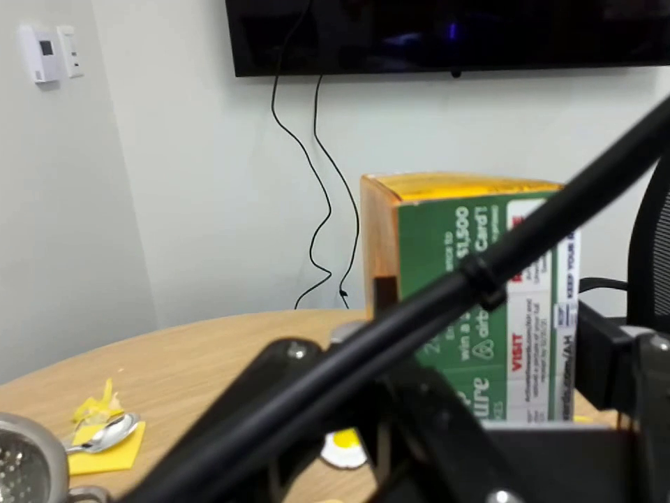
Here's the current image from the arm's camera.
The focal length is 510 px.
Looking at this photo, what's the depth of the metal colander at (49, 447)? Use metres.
0.37 meters
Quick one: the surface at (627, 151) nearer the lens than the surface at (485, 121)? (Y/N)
Y
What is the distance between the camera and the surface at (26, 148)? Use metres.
1.09 meters
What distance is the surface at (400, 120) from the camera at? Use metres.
1.36 meters
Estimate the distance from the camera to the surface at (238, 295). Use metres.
1.57 meters
